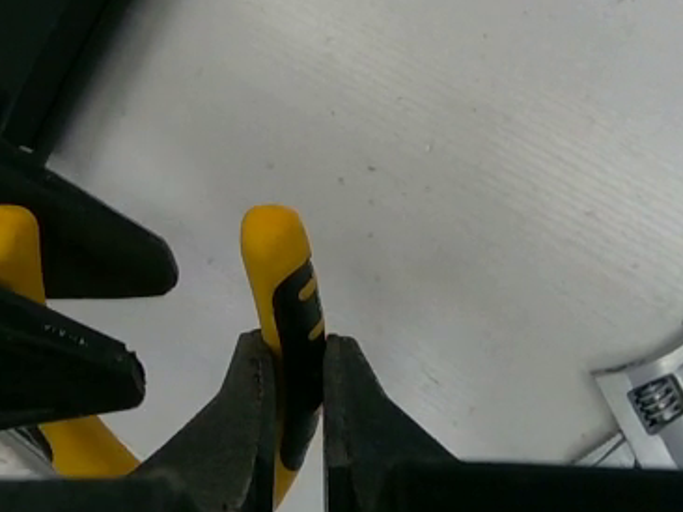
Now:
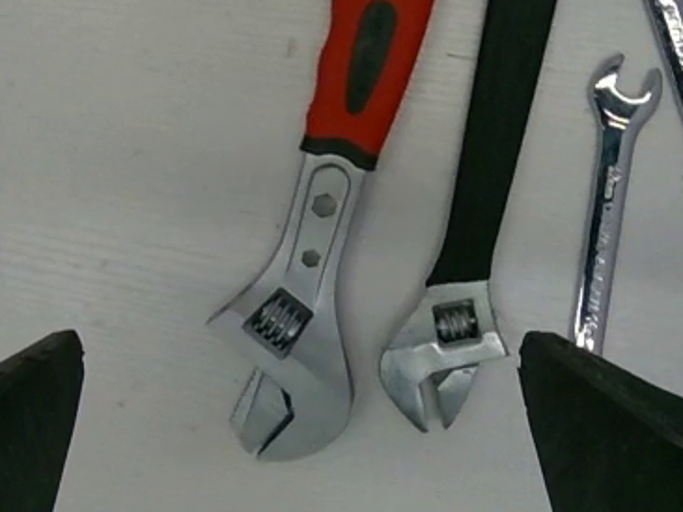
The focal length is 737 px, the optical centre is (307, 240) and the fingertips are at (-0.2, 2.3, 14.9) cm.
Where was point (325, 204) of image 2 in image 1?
out of view
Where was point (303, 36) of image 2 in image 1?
out of view
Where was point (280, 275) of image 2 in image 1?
[676, 365]
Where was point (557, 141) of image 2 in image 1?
out of view
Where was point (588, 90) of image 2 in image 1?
out of view
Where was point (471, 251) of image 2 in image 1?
out of view
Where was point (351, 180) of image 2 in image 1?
out of view
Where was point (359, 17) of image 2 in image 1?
out of view
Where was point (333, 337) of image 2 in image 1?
out of view
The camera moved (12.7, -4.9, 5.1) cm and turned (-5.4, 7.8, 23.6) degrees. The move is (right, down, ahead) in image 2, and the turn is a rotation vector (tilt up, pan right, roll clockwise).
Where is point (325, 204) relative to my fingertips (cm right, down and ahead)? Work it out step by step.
In image 1: out of view, so can't triangulate
Depth by eye ≈ 27.6 cm
Right of the camera = (x − centre x) × depth ÷ focal length = (325 − 307) × 27.6 ÷ 737 = 0.7 cm
Down from the camera = (y − centre y) × depth ÷ focal length = (204 − 240) × 27.6 ÷ 737 = -1.3 cm
From the fingertips = (right, down, depth) − fingertips = (0.7, -1.3, 27.6) − (-0.2, 2.3, 14.9) = (0.9, -3.6, 12.7) cm
Between the fingers? no
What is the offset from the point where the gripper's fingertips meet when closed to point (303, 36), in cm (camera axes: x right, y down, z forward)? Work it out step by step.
In image 1: out of view, so can't triangulate
Depth by eye ≈ 27.3 cm
Right of the camera = (x − centre x) × depth ÷ focal length = (303 − 307) × 27.3 ÷ 737 = -0.1 cm
Down from the camera = (y − centre y) × depth ÷ focal length = (36 − 240) × 27.3 ÷ 737 = -7.6 cm
From the fingertips = (right, down, depth) − fingertips = (-0.1, -7.6, 27.3) − (-0.2, 2.3, 14.9) = (0.1, -9.9, 12.4) cm
Between the fingers? no
